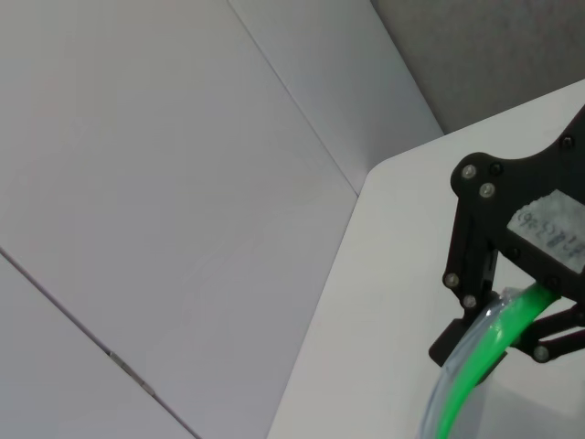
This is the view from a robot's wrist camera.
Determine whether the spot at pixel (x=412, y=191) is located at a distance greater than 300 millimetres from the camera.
yes
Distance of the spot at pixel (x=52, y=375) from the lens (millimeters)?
The camera is 349 millimetres from the spot at pixel (x=52, y=375).
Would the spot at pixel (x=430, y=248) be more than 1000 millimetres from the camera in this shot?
no
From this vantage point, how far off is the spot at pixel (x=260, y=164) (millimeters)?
About 553 millimetres.
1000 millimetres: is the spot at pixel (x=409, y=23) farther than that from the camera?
no
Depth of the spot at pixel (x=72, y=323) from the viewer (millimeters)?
The depth is 366 millimetres.
